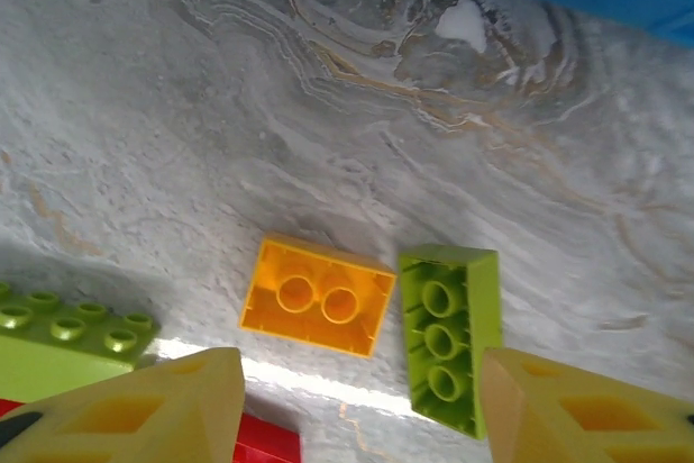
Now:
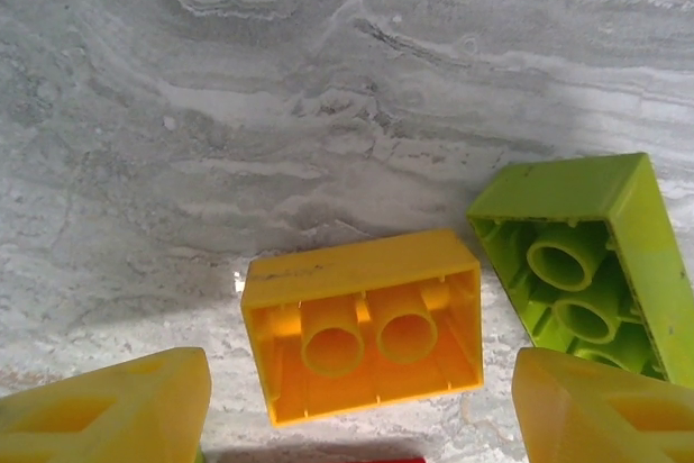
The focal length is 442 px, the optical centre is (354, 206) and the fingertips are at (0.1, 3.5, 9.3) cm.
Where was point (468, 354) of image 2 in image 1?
[369, 333]
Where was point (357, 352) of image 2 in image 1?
[309, 301]
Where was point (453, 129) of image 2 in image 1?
[407, 210]
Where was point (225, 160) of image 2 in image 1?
[280, 168]
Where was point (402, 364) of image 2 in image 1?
[329, 324]
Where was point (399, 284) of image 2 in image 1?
[350, 267]
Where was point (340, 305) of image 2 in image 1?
[312, 268]
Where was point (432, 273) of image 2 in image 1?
[370, 270]
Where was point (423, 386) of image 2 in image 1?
[336, 342]
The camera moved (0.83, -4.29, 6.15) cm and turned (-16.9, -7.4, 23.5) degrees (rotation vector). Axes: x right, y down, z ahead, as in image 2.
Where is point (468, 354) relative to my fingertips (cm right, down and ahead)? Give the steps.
Same point in image 1: (369, 333)
Lens distortion: small
Corrected for the turn = (369, 333) rotated by (16.9, 7.4, -23.5) degrees = (447, 176)
Disparity in y = 176 - 354 = -178 px
Pixels from centre = 176 - 206 = -30 px
Depth = (focal length · move down - pixels from centre · move ahead) / disparity = (442 · (-4.29) - (-30) · 6.15) / (-178) = (-1896.18 - (-184.5)) / (-178) = -1711.68 / (-178) = 9.6 cm
Right of the camera = (x - centre x) · depth / focal length = (468 - 354) · 9.6 / 442 = 2.5 cm
Down from the camera = (y - centre y) · depth / focal length = (354 - 206) · 9.6 / 442 = 3.2 cm
From the fingertips = (right, down, depth) - fingertips = (2.5, 3.2, 9.6) - (0.1, 3.5, 9.3) = (2.4, -0.3, 0.3) cm
Between the fingers? maybe
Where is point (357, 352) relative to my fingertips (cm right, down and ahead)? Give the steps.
Same point in image 1: (309, 301)
Lens distortion: small
Corrected for the turn = (309, 301) rotated by (16.9, 7.4, -23.5) degrees = (380, 171)
Disparity in y = 171 - 352 = -181 px
Pixels from centre = 171 - 206 = -35 px
Depth = (focal length · move down - pixels from centre · move ahead) / disparity = (442 · (-4.29) - (-35) · 6.15) / (-181) = (-1896.18 - (-215.25)) / (-181) = -1680.93 / (-181) = 9.3 cm
Right of the camera = (x - centre x) · depth / focal length = (357 - 354) · 9.3 / 442 = 0.1 cm
Down from the camera = (y - centre y) · depth / focal length = (352 - 206) · 9.3 / 442 = 3.1 cm
From the fingertips = (right, down, depth) - fingertips = (0.1, 3.1, 9.3) - (0.1, 3.5, 9.3) = (0.0, -0.4, 0.0) cm
Between the fingers? yes
